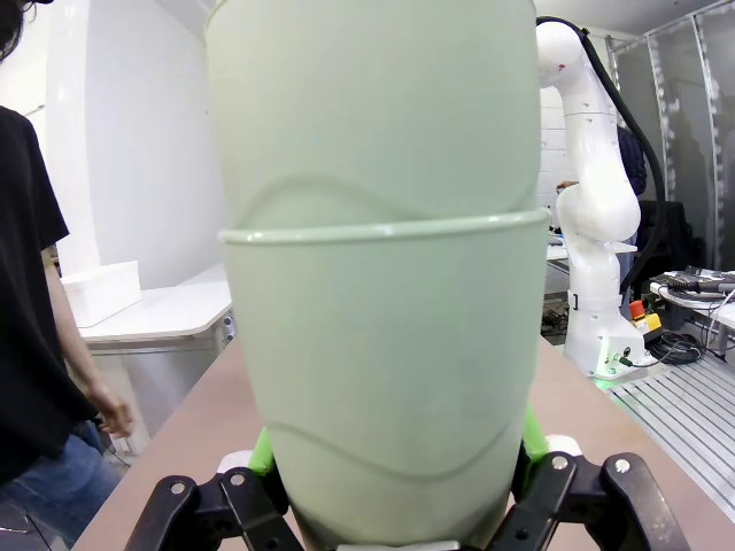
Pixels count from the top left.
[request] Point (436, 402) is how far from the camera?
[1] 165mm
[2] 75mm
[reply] 2
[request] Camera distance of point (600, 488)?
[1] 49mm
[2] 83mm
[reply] 2
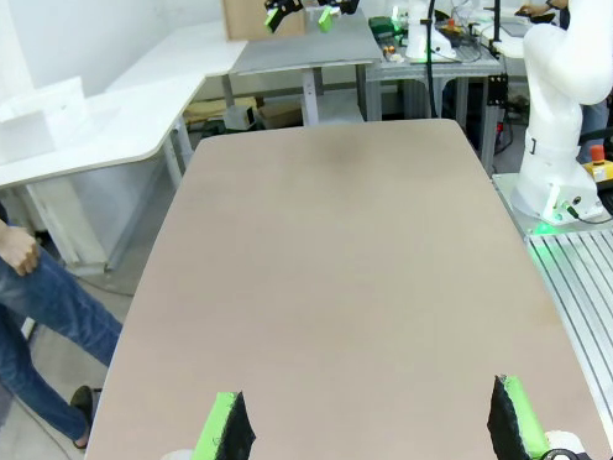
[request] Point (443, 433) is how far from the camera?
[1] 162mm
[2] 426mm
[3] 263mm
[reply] 2
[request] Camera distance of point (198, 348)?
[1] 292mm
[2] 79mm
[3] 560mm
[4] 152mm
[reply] 3
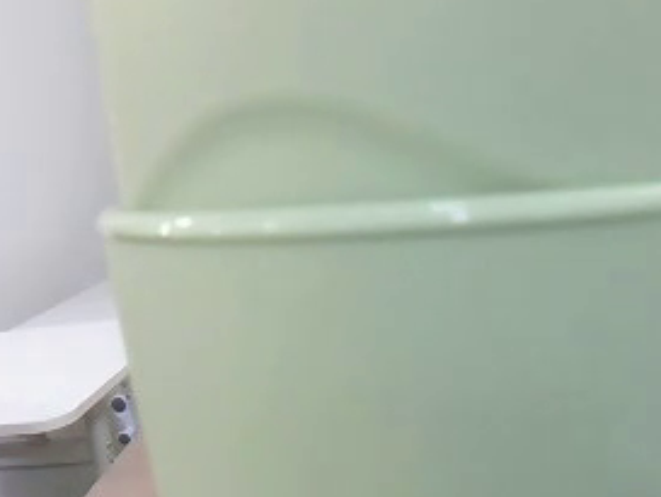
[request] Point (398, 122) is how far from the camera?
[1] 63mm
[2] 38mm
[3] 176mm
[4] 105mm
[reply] 1
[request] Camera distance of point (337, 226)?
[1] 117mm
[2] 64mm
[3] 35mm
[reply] 2
